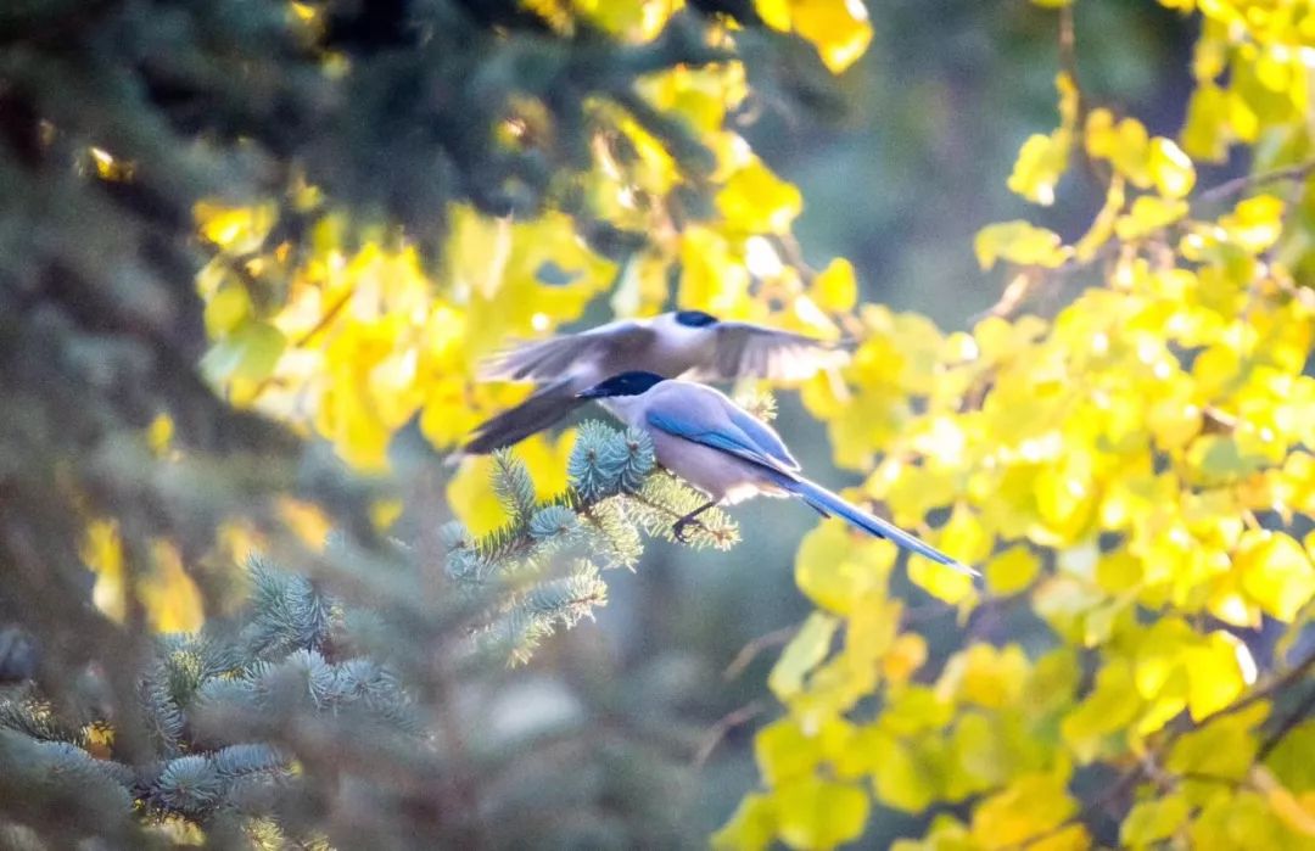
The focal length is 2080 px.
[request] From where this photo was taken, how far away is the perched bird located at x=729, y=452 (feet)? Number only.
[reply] 5.0
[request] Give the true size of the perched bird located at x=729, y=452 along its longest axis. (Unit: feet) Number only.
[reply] 1.0
